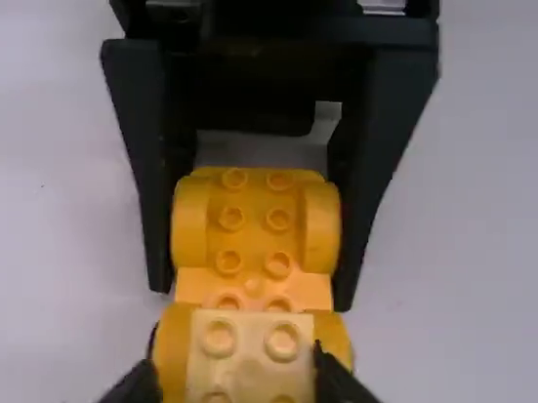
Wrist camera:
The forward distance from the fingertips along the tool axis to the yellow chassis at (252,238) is 44 millimetres.
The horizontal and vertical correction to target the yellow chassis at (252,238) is 6 millimetres to the right and 17 millimetres up.
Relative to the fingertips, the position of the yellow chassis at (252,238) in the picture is higher.
